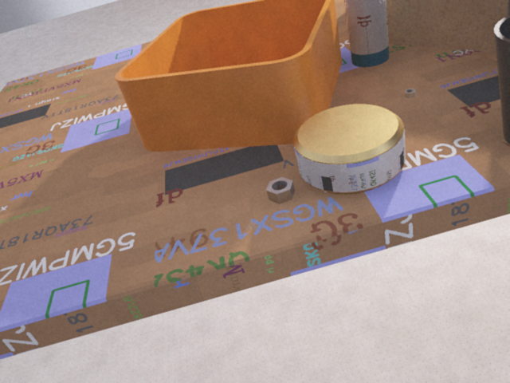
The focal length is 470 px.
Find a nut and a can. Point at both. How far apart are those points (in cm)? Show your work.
Nut: pixel (280, 190), depth ≈ 36.1 cm
Can: pixel (351, 148), depth ≈ 33.9 cm
Offset across the image ≈ 5.8 cm
Depth offset = 36.1 - 33.9 = 2.2 cm
Distance = √(offset across the image² + depth offset²) = √(5.8² + 2.2²) = 6.2 cm
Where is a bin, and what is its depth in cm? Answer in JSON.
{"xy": [234, 91], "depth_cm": 41.3}
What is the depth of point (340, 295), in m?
1.063
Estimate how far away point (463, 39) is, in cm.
50.2
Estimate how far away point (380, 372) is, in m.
0.895
